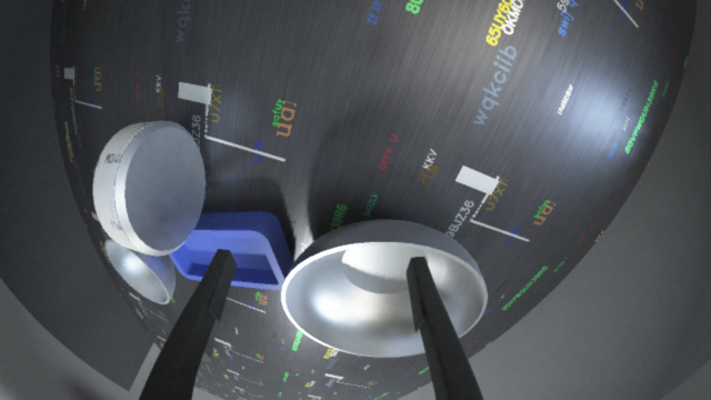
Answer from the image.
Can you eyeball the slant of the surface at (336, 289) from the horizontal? 33°
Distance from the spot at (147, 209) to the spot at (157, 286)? 7.7 inches
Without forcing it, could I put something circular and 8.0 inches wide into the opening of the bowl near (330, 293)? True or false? false
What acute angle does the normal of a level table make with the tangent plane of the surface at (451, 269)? 53°
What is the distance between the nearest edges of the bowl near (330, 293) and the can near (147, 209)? 3.0 inches
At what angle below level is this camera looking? 57°
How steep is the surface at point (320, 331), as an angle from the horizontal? 85°
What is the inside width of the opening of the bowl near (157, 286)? 3.5 inches
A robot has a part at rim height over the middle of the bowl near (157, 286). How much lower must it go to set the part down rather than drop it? 1.5 inches
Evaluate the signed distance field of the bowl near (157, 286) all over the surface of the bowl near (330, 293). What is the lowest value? 5.3 inches
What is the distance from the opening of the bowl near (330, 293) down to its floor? 1.9 inches
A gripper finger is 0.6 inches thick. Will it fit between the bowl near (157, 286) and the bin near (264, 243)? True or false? false
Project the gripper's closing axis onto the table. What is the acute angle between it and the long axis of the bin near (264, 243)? 9°
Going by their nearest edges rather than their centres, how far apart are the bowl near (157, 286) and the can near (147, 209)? 2.3 inches
